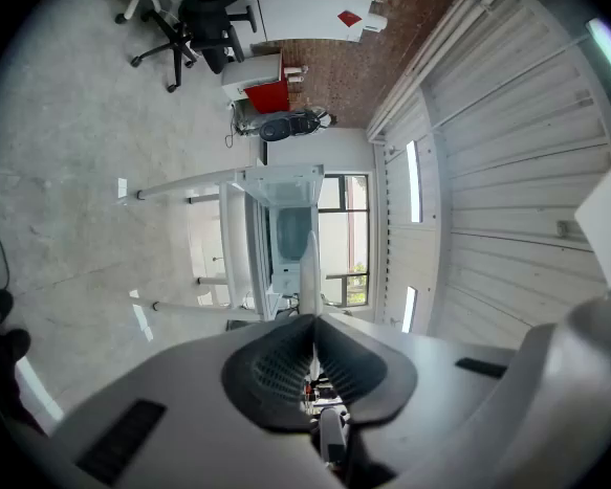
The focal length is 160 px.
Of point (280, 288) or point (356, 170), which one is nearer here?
point (280, 288)

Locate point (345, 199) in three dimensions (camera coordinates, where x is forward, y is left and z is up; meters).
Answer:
(3.459, -0.910, 1.035)

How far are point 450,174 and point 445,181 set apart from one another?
136 mm

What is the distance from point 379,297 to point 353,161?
326.4 cm

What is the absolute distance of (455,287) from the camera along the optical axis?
1.463 meters

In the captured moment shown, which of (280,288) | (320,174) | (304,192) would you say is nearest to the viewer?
(320,174)

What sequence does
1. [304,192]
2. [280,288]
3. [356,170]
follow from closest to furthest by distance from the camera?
1. [304,192]
2. [280,288]
3. [356,170]

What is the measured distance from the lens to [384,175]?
10.108 ft

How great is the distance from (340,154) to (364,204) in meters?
1.278

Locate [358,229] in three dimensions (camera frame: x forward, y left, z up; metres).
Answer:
(3.573, -1.255, 0.342)

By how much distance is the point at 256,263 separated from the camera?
0.628 meters

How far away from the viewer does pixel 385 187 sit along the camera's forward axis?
10.239ft

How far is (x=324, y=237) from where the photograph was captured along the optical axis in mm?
3601

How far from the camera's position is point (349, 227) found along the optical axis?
3.564m

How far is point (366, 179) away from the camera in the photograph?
338.0 centimetres

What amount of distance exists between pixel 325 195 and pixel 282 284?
10.098 feet

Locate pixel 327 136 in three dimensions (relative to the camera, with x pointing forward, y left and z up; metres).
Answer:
(3.063, -0.473, 2.410)

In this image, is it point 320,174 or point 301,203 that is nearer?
point 320,174

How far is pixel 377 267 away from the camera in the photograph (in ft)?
11.247

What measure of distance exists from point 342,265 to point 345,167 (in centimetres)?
227.5

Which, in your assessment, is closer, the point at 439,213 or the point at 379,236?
the point at 439,213

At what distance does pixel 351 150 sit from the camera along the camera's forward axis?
3.112 m

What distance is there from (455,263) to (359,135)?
3.232 metres
